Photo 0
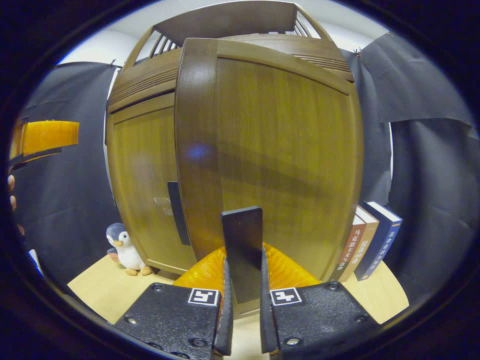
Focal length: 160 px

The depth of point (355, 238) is 29.6 centimetres.
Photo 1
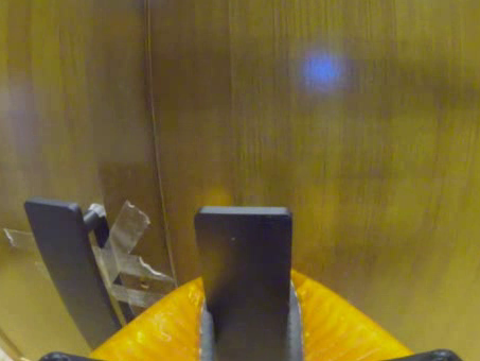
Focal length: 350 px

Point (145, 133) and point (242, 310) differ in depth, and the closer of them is point (242, 310).
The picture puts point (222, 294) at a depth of 11.3 centimetres.
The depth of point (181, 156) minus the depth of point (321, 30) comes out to 2.7 centimetres.
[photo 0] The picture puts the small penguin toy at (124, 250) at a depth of 39.3 centimetres.
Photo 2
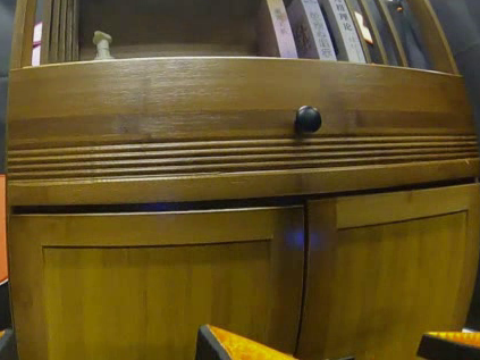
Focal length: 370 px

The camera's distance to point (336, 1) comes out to 64.5 centimetres.
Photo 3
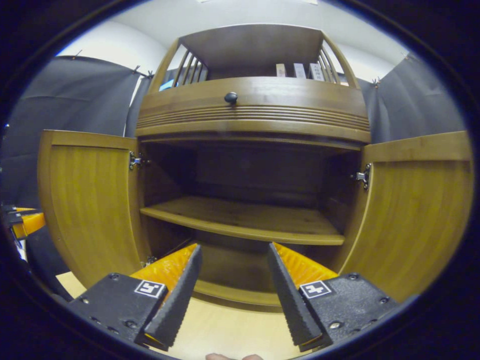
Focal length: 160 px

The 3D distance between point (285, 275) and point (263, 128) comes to 25.5 centimetres.
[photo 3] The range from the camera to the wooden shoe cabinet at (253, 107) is 27.7 centimetres.
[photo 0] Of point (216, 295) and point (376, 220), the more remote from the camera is point (376, 220).
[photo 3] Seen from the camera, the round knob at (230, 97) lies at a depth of 27.1 centimetres.
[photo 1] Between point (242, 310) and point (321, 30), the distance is 11.8 centimetres.
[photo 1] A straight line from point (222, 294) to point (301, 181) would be 5.9 centimetres long.
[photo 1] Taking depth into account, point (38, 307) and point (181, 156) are 20.8 centimetres apart.
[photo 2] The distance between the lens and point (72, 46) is 55.7 centimetres.
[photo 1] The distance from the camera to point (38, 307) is 22.2 centimetres.
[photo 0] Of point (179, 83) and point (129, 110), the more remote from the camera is point (129, 110).
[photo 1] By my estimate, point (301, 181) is 13.6 centimetres from the camera.
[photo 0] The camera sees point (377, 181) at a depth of 74.1 centimetres.
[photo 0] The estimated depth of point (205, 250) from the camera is 15.3 centimetres.
